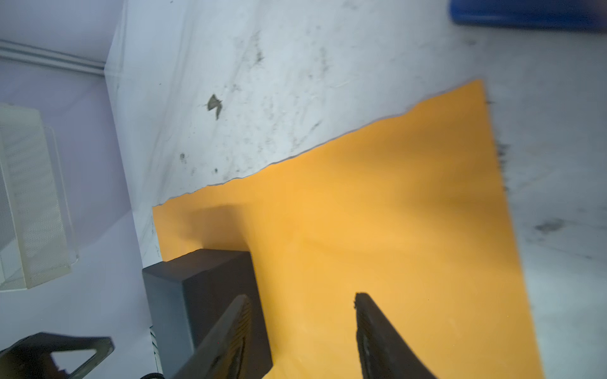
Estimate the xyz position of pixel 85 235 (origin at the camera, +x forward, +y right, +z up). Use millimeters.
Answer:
(556, -559, -128)

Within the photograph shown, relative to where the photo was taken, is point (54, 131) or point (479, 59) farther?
point (54, 131)

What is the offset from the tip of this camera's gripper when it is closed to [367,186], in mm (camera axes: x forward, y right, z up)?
(50, 47, 48)

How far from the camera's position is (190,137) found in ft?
0.993

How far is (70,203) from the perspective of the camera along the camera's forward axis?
543 millimetres

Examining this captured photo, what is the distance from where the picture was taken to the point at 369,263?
151mm

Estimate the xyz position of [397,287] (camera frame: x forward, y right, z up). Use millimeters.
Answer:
(141, 64, -65)

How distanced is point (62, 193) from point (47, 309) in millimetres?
253

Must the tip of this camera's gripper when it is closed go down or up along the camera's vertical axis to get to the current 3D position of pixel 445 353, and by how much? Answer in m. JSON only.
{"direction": "down", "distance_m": 0.045}

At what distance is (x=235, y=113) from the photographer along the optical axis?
0.227 metres

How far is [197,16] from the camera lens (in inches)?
9.88

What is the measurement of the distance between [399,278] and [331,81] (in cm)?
13.3

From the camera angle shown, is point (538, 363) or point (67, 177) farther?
point (67, 177)

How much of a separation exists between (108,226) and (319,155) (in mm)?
703

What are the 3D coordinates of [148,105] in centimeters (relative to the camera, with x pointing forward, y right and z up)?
(39.8, -28.3, 13.5)

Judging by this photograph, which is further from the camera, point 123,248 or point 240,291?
point 123,248

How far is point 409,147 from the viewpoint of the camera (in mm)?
125

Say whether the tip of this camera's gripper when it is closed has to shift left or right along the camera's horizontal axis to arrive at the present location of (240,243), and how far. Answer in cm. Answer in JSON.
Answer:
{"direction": "left", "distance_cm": 7.0}

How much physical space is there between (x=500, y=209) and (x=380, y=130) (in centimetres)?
7.1

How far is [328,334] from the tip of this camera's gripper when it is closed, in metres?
0.118

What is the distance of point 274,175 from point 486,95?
0.154m

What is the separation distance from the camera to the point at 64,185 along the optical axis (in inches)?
21.08

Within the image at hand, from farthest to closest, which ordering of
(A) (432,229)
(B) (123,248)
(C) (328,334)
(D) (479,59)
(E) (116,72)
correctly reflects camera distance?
(B) (123,248) → (E) (116,72) → (C) (328,334) → (A) (432,229) → (D) (479,59)

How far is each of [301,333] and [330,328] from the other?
1.60 inches

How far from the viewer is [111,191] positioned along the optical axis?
60.2cm

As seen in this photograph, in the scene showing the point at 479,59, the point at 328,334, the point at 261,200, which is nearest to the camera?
the point at 479,59

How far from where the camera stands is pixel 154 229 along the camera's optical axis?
479 millimetres
